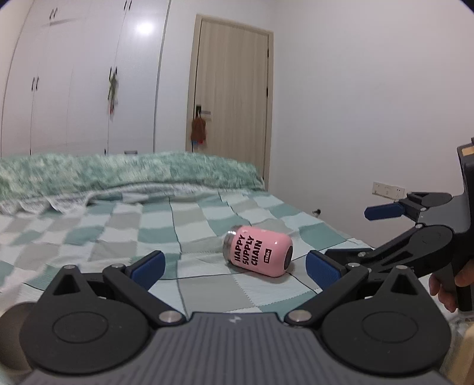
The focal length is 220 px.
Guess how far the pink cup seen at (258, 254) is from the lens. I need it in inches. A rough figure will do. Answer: Approximately 14 inches
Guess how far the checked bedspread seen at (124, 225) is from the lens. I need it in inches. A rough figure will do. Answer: Approximately 21 inches
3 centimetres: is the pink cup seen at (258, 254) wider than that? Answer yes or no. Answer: Yes
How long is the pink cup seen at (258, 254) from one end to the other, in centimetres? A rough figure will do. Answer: Approximately 12 centimetres
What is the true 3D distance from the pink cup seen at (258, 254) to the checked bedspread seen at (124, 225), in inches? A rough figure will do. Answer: Approximately 15 inches
